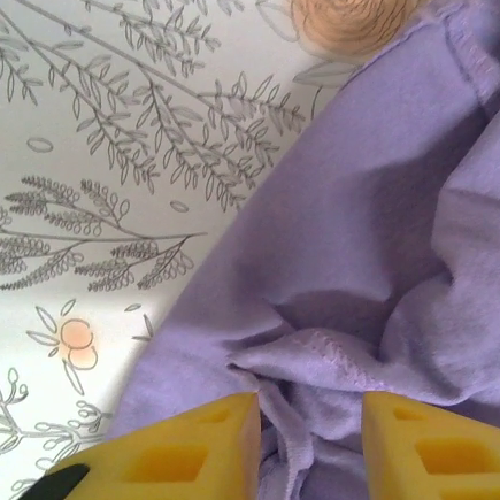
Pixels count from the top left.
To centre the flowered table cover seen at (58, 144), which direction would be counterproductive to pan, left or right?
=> right
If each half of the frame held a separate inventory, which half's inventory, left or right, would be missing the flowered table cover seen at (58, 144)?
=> right
